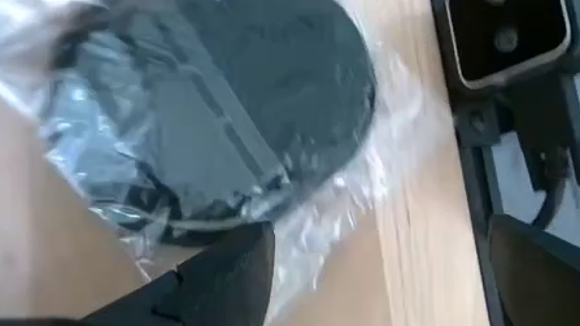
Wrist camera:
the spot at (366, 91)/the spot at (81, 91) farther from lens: the spot at (366, 91)
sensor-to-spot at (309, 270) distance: 0.124 metres
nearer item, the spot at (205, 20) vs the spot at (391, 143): the spot at (205, 20)
